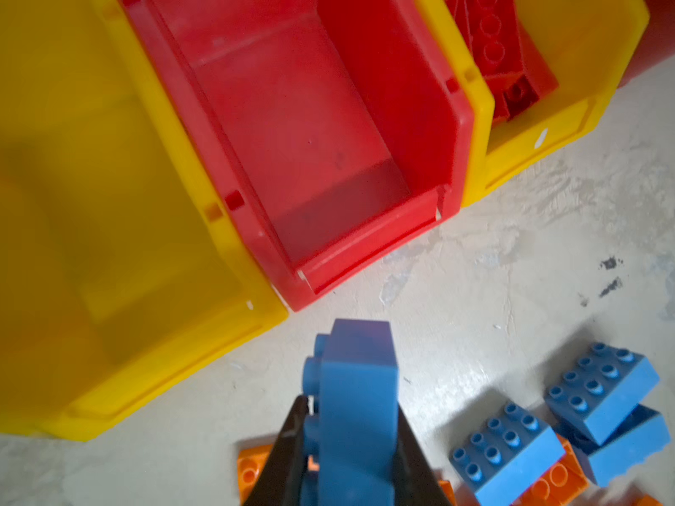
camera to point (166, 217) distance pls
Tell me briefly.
The z-distance from the camera to point (166, 217) is 186 millimeters.
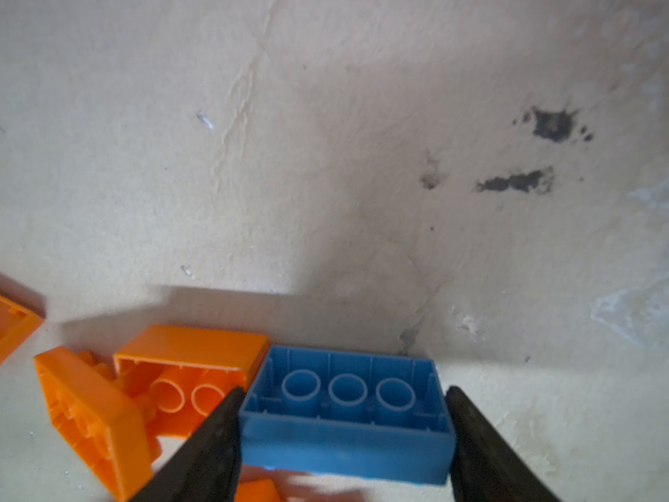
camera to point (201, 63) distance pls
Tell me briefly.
The z-distance from the camera to point (201, 63) is 93 millimeters.
